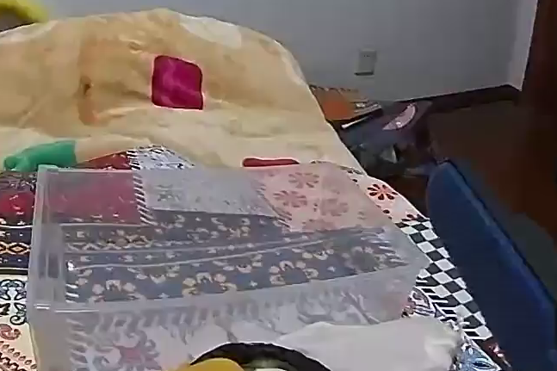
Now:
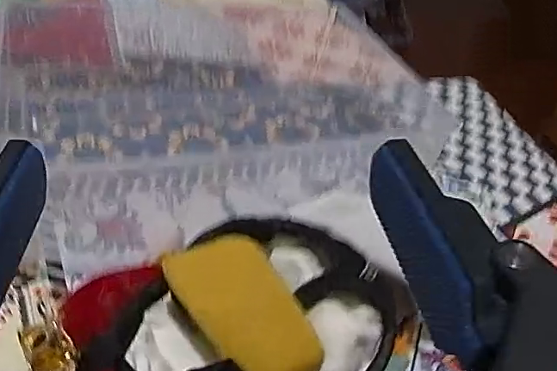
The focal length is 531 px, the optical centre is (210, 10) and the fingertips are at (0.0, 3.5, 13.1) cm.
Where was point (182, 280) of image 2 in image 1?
out of view
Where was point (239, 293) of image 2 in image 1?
out of view
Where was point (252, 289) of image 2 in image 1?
out of view
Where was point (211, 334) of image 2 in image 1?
out of view
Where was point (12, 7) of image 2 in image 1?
[51, 173]
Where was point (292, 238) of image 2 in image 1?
[272, 359]
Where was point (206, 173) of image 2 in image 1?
[215, 310]
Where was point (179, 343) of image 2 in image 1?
out of view
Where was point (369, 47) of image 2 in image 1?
[378, 193]
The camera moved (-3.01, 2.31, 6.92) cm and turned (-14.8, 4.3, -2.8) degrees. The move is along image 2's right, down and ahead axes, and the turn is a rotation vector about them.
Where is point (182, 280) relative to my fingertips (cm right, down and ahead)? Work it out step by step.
In image 1: out of view, so can't triangulate
Estimated depth: about 17.8 cm
Right of the camera: about -1.0 cm
Down from the camera: about 10.0 cm
Offset = (right, down, depth) - fingertips = (-1.0, 10.0, 17.8) - (0.0, 3.5, 13.1) = (-1.0, 6.5, 4.7) cm
Between the fingers? no
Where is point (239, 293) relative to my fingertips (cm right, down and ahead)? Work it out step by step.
In image 1: out of view, so can't triangulate
Estimated depth: about 17.3 cm
Right of the camera: about 1.1 cm
Down from the camera: about 10.3 cm
Offset = (right, down, depth) - fingertips = (1.1, 10.3, 17.3) - (0.0, 3.5, 13.1) = (1.1, 6.8, 4.2) cm
Between the fingers? no
